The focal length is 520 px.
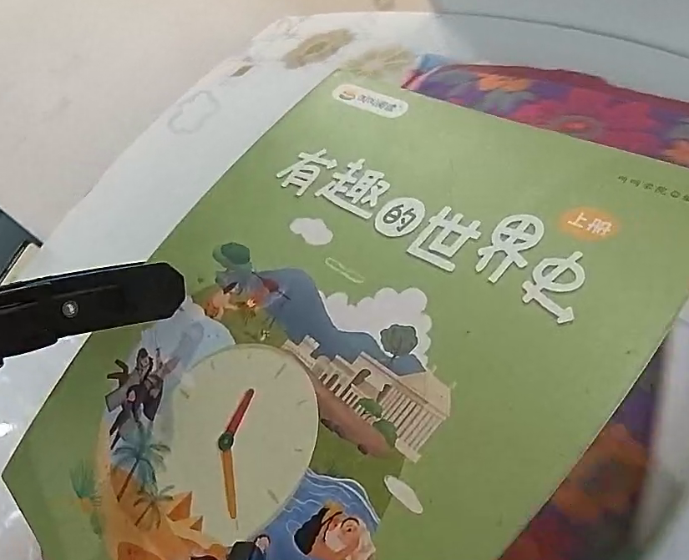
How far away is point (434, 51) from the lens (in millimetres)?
431

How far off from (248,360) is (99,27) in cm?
147.5

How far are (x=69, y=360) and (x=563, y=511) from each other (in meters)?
0.375

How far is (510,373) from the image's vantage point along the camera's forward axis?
4.20 inches

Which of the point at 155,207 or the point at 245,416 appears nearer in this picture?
the point at 245,416

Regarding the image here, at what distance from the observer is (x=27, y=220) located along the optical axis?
4.235 ft

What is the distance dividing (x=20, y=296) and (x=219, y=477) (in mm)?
76

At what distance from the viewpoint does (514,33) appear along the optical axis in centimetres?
41.1

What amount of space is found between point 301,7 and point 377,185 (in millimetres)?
1727

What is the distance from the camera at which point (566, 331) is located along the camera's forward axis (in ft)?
0.346

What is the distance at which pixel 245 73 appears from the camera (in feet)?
1.885

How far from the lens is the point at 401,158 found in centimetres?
16.3

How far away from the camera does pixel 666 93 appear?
0.294 meters

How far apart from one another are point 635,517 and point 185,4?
1.636 m

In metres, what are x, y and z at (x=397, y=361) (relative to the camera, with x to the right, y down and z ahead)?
(0.013, 0.019, 0.122)

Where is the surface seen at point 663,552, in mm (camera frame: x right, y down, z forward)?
(110, 84, 131)

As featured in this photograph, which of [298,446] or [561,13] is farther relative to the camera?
[561,13]

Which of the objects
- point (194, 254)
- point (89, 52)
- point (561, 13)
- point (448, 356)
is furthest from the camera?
point (89, 52)

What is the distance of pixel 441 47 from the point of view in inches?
17.01

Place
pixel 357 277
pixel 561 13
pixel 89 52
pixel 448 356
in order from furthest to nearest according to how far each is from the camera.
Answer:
pixel 89 52
pixel 561 13
pixel 357 277
pixel 448 356

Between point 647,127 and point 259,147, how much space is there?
23.0 centimetres

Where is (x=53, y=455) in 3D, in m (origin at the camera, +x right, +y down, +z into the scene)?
(-0.113, 0.060, 0.166)

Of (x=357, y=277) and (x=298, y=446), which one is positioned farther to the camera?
(x=357, y=277)
